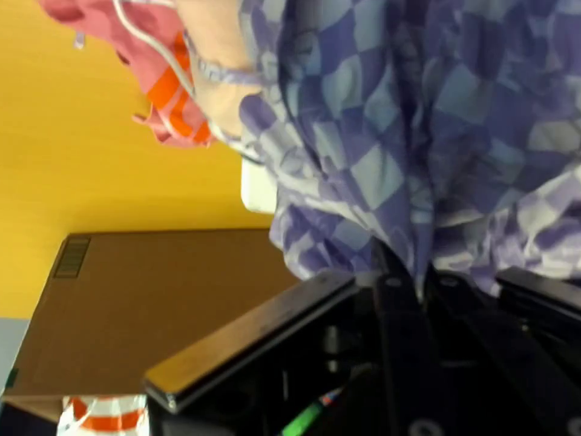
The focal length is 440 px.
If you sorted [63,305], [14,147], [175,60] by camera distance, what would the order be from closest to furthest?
1. [175,60]
2. [14,147]
3. [63,305]

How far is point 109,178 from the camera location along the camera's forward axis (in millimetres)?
644

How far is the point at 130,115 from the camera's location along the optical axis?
54.6 cm

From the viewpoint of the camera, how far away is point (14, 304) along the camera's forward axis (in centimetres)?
99.2

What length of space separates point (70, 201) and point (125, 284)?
148mm

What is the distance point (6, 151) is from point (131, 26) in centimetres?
31.6

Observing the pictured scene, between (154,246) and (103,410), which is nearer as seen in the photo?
(103,410)

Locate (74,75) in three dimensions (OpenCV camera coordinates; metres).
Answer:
(-0.234, -0.155, 0.503)

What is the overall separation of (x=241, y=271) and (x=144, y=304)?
145mm

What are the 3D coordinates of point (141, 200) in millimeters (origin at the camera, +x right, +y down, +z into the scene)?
(-221, -27, 680)

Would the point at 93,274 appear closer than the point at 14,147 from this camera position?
No

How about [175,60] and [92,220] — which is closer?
[175,60]

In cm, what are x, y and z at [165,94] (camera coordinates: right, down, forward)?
(-12.0, -11.9, 43.8)

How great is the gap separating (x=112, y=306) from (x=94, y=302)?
0.03 meters

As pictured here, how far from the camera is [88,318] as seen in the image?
0.66m

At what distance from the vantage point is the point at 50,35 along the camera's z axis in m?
0.47

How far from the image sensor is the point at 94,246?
738 mm

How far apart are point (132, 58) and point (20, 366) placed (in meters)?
0.46

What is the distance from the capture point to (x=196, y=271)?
2.268ft

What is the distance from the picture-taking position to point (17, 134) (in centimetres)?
58.2

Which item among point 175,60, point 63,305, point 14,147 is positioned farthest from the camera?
point 63,305

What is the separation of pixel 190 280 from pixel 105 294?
0.13 meters

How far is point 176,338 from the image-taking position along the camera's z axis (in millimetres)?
628
